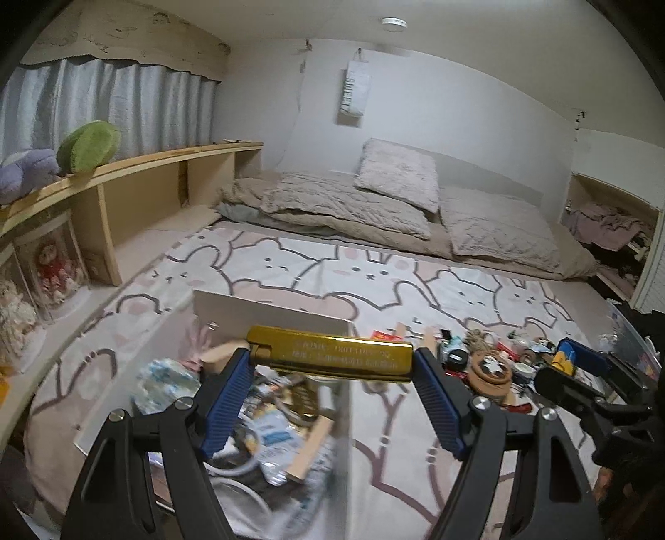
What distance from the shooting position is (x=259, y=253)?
30.29 inches

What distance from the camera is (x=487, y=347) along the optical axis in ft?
1.58

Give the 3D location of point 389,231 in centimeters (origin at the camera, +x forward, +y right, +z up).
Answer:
(94.4, 22.5, 20.5)

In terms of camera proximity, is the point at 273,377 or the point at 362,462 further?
the point at 273,377

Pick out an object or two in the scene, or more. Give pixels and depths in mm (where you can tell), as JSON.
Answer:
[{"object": "white box", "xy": [266, 310], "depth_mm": 380}, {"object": "folded quilt", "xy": [374, 200], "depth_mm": 993}, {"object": "clear plastic bin", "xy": [632, 337]}, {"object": "gold lighter", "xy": [331, 358], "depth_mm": 110}]

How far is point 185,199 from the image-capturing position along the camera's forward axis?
1.02m

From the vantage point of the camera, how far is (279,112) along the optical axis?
1.11m

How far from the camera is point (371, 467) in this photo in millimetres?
277

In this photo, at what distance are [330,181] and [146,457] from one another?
1093mm

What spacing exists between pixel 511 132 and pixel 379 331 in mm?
1416

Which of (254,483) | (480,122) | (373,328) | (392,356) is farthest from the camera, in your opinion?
(480,122)

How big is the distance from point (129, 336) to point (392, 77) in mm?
1461

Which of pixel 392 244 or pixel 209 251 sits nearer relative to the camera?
pixel 209 251

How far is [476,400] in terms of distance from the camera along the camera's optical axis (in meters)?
0.07

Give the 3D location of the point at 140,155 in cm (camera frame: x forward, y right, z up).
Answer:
(67.6, -72.3, 49.6)

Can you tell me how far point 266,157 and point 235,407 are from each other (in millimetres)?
1410

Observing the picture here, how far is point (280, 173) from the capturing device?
1.18 meters

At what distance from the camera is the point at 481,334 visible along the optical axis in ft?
1.67
